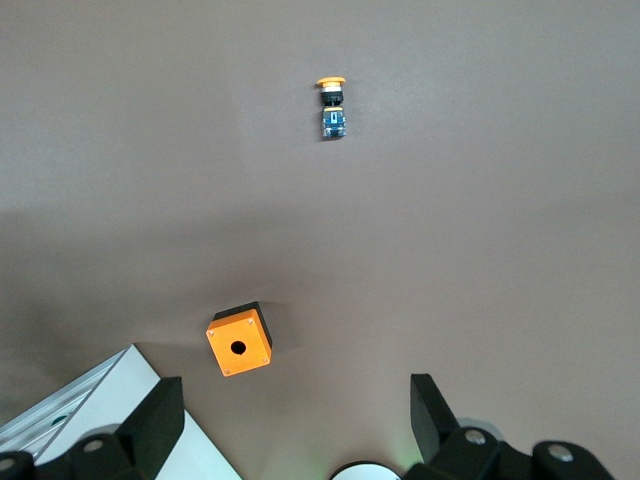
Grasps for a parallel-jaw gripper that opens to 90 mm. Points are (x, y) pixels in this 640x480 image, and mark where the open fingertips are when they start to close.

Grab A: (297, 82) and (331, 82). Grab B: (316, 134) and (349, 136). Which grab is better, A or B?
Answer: B

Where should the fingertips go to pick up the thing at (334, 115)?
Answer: [[316, 109], [349, 108]]

